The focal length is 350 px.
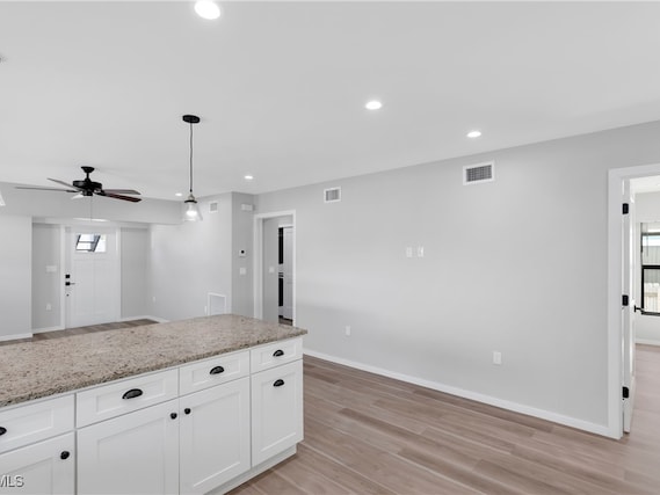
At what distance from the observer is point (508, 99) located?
7.97 ft

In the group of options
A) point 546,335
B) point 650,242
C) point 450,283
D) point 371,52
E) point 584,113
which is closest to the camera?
point 371,52

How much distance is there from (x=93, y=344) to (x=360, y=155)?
2.90 meters

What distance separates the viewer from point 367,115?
105 inches

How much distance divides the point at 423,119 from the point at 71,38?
2276 mm

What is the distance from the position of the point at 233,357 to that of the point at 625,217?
3.31 meters

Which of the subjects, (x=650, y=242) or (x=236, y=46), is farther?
(x=650, y=242)

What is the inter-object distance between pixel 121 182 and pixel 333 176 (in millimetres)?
3111

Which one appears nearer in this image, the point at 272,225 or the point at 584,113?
the point at 584,113

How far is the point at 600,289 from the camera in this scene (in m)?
3.07

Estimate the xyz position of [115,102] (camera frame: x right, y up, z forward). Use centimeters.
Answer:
(-148, 100, 236)

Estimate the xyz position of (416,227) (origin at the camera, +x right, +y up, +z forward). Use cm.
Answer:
(101, 23, 415)

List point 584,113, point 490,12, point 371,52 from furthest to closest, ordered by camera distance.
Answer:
point 584,113 > point 371,52 > point 490,12

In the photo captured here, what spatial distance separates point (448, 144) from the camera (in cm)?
341

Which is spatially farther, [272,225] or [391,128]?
[272,225]

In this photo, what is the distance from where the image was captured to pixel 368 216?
458 centimetres

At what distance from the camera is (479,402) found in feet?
12.0

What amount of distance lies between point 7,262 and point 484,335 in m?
7.24

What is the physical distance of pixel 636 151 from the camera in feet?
9.61

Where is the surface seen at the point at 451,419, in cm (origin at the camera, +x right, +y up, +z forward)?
(111, -158, 329)

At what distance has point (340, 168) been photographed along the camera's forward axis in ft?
14.2

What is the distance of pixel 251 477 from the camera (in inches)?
94.2

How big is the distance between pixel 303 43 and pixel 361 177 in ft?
9.75
